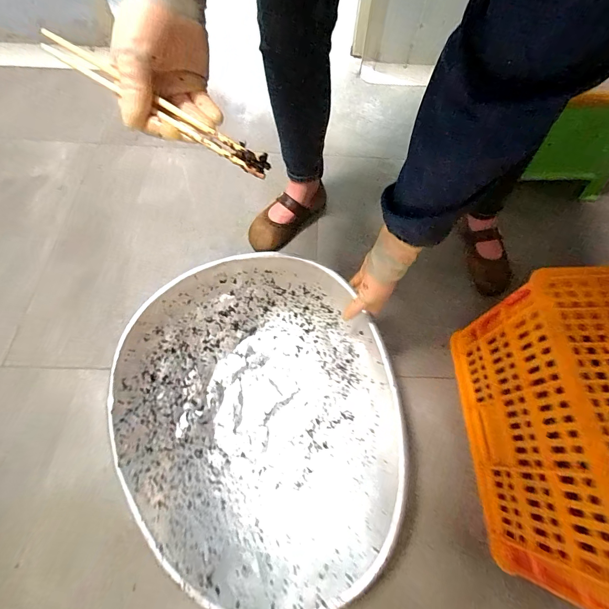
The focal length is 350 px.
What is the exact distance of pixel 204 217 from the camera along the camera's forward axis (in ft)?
2.915

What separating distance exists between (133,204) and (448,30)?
1037 millimetres

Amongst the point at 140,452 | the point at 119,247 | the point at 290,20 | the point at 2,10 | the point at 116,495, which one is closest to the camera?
the point at 290,20

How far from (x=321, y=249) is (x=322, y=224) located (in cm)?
7.9

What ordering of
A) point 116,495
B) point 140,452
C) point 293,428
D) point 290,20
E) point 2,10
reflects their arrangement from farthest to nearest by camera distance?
point 2,10, point 116,495, point 293,428, point 140,452, point 290,20

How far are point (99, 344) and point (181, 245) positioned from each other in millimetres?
273

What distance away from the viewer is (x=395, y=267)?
1.492 ft

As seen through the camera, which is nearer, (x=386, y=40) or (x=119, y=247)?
(x=119, y=247)

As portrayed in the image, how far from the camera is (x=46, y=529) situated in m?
0.663

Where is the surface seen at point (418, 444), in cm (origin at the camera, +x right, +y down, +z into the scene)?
(22.6, 26.7, 69.2)

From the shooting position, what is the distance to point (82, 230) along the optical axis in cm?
88.5

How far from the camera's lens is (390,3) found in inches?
36.89

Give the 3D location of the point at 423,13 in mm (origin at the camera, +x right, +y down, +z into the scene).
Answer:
(355, -863, 943)

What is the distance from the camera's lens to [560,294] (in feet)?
1.497

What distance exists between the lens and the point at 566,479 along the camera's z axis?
16.87 inches

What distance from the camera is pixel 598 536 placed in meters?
0.386

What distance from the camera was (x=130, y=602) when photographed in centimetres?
61.0

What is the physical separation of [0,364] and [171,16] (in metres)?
0.781

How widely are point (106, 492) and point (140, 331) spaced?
0.326 m

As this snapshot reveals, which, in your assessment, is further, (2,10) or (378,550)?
(2,10)

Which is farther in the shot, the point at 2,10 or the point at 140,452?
the point at 2,10

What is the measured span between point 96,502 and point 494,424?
709 mm

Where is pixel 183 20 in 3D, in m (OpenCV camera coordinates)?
(-0.098, -0.234, 0.277)
